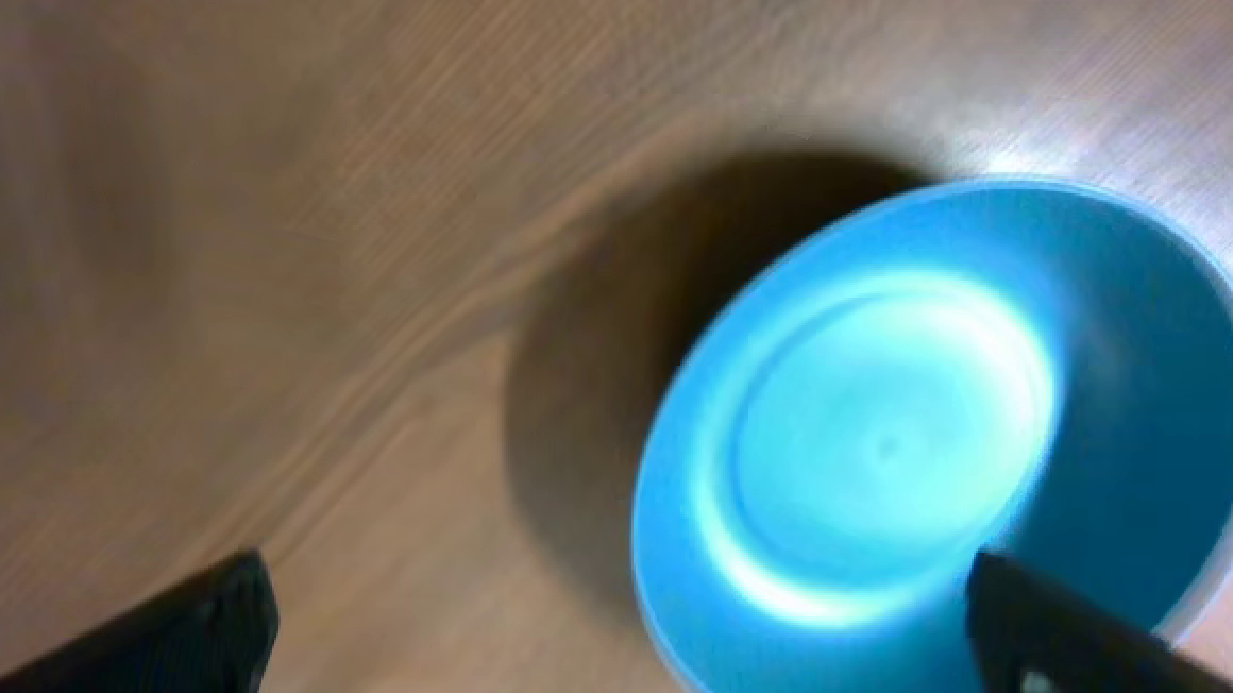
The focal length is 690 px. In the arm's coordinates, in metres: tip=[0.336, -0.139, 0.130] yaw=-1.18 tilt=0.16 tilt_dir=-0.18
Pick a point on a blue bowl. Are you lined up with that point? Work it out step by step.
Blue bowl: pixel (974, 383)
Going straight down, the gripper lands at: (572, 320)
Gap right in the picture: about 0.145 m
Gap up in the picture: about -0.026 m
Picture right, in the arm's axes = (cos(yaw), sin(yaw)) = (cos(-1.18), sin(-1.18)) = (0.381, -0.925)
Picture up, in the arm's axes = (-sin(yaw), cos(yaw)) = (0.925, 0.381)
Move = gap right * picture right + gap up * picture up = 0.145 * (0.381, -0.925) + (-0.026) * (0.925, 0.381) = (0.031, -0.144) m
New position = tip + move = (0.336, -0.139) + (0.031, -0.144) = (0.367, -0.283) m
Distance to move = sqrt(0.031^2 + (-0.144)^2) = 0.147 m
Lined up (within 0.02 m)? 0.147 >= 0.02, so no
